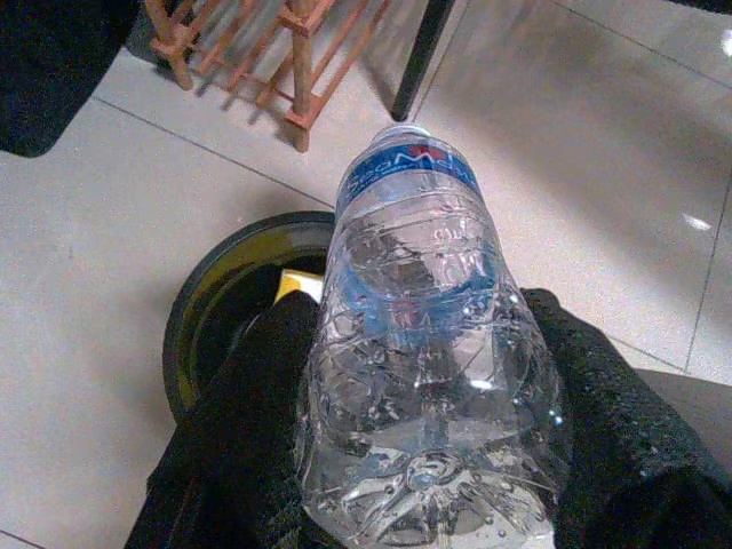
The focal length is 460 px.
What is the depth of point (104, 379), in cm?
54.3
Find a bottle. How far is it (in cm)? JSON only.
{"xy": [432, 437], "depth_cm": 6.8}
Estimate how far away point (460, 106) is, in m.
0.709
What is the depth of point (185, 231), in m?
0.605
